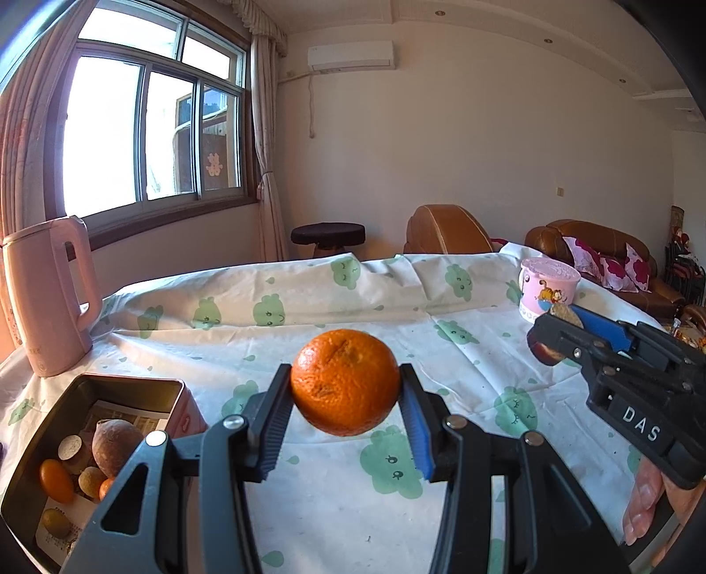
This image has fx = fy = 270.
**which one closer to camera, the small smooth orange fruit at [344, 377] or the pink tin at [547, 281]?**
Looks like the small smooth orange fruit.

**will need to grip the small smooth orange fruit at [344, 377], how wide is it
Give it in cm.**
Probably around 4.3 centimetres.

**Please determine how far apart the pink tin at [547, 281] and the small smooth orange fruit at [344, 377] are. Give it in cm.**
Approximately 34.8 centimetres.

